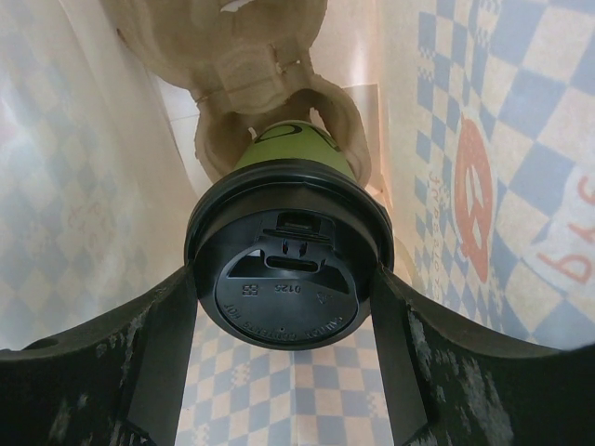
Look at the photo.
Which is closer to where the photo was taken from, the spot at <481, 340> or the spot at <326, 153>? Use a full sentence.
Of the spot at <481, 340> and the spot at <326, 153>, nearest the camera position is the spot at <481, 340>.
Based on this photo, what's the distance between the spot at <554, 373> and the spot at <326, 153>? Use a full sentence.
distance from the spot at <554, 373> to the spot at <326, 153> is roughly 5.5 inches
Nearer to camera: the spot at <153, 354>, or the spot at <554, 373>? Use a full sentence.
Depth-wise, of the spot at <153, 354> and the spot at <554, 373>, the nearer is the spot at <554, 373>.
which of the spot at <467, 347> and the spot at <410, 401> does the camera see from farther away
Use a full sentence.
Ranking the spot at <467, 347> and the spot at <410, 401> by depth, the farther comes out as the spot at <410, 401>.
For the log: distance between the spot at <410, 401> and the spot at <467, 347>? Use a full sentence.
The direct distance between the spot at <410, 401> and the spot at <467, 347> works out to 1.4 inches.
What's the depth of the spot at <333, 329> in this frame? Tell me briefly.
The spot at <333, 329> is at a depth of 5.6 inches.
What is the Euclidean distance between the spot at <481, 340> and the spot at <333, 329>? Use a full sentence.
distance from the spot at <481, 340> to the spot at <333, 329> is roughly 3.0 inches
